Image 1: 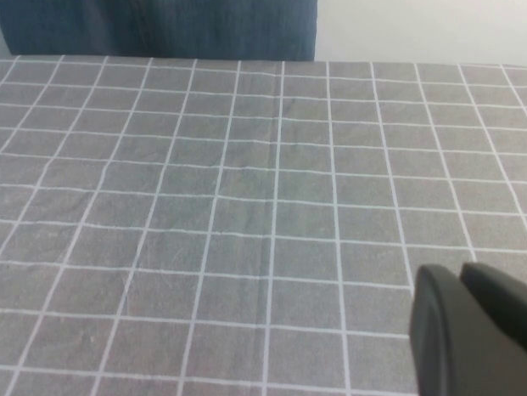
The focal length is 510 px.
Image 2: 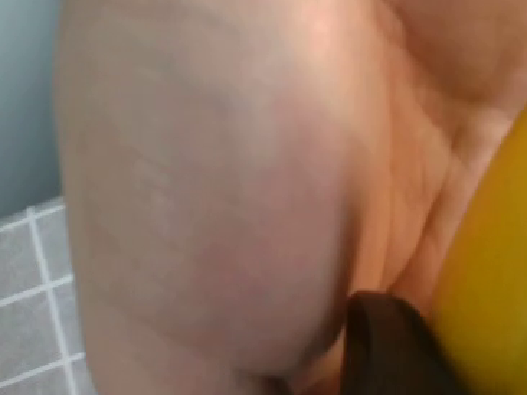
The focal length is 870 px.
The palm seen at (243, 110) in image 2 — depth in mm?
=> About 99 millimeters
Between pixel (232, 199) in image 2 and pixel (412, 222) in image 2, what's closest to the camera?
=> Pixel (232, 199) in image 2
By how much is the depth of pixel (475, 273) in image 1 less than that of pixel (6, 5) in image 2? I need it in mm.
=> 305 millimeters
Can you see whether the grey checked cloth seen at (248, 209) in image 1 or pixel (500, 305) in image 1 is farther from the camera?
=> The grey checked cloth seen at (248, 209) in image 1
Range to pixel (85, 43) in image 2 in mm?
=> About 107 millimeters
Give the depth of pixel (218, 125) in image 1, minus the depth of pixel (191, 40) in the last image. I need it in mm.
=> 419 millimeters
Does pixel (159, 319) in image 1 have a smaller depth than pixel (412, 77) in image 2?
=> Nope
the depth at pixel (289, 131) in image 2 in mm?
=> About 100 millimeters
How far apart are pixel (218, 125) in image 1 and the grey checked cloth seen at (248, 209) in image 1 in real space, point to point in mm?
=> About 127 millimeters
